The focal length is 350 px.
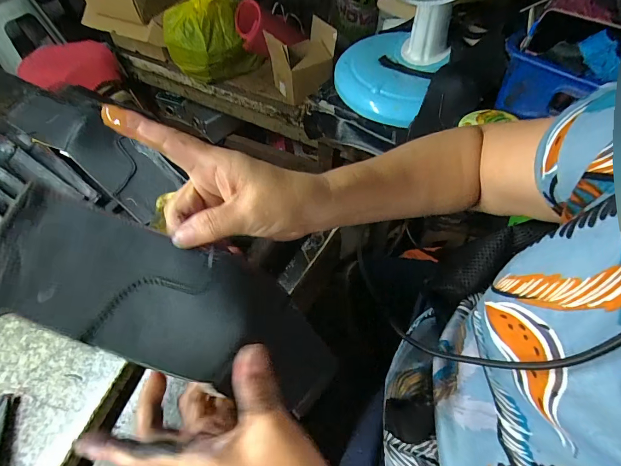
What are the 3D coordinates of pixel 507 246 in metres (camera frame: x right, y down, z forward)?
(0.191, 0.013, 0.338)

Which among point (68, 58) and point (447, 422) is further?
point (68, 58)

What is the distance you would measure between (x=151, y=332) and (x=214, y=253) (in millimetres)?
62

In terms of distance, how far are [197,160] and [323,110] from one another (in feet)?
1.75

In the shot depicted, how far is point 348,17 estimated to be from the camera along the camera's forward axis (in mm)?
1675

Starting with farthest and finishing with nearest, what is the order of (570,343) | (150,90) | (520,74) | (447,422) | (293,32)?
(150,90) → (293,32) → (520,74) → (447,422) → (570,343)

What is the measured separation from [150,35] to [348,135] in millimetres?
802

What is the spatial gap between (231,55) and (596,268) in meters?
1.08

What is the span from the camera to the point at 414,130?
629 millimetres

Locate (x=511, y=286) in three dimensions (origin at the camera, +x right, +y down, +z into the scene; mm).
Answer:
(146, 39, 253)

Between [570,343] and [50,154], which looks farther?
[50,154]

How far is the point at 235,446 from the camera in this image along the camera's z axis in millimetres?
204

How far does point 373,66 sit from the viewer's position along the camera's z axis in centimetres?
67.4

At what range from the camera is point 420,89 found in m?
0.64

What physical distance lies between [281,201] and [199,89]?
109.7 centimetres

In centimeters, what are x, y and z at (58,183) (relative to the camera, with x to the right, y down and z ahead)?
(-32.4, -6.4, 44.9)

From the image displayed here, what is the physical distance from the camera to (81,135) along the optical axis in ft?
1.41

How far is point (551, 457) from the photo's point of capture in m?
0.19

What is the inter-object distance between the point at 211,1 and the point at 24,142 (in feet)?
2.35

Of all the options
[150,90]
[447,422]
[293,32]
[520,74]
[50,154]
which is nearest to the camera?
[447,422]

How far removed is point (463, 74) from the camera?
632 millimetres

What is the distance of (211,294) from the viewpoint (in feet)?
0.75

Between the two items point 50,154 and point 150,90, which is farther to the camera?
point 150,90
